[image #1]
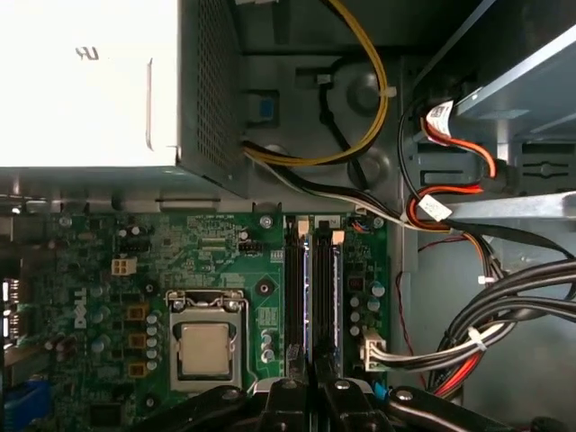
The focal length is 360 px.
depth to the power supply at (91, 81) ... 9.1 cm.
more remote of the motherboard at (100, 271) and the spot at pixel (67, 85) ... The motherboard at (100, 271).
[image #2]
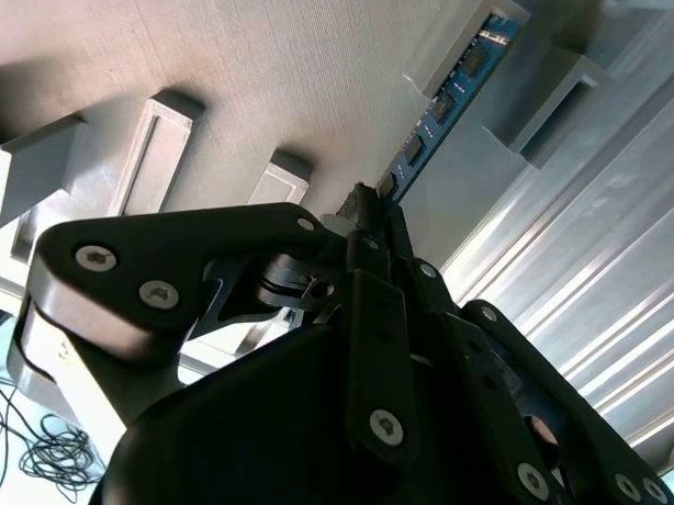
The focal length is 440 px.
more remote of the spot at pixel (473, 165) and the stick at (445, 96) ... The spot at pixel (473, 165).
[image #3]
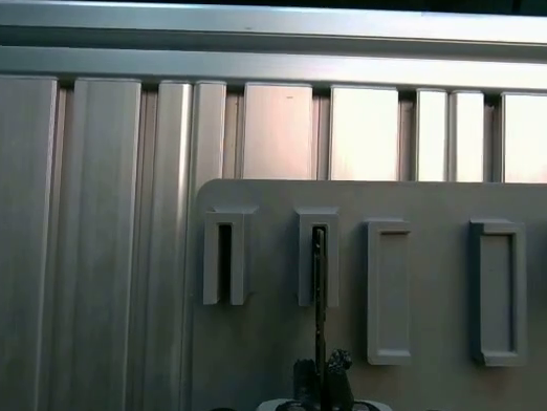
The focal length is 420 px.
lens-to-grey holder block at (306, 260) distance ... 16.6 cm.
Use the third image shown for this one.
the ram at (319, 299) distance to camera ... 16.0 cm.
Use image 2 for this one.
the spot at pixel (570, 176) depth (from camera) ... 18.0 cm.
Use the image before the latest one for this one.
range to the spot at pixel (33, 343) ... 7.9 cm.
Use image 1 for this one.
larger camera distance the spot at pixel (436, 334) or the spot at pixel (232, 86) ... The spot at pixel (436, 334).
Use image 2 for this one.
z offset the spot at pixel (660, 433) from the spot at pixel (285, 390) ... 19.1 cm.
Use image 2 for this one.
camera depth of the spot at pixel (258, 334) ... 23.3 cm.
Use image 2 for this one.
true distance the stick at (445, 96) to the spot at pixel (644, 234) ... 12.6 cm.
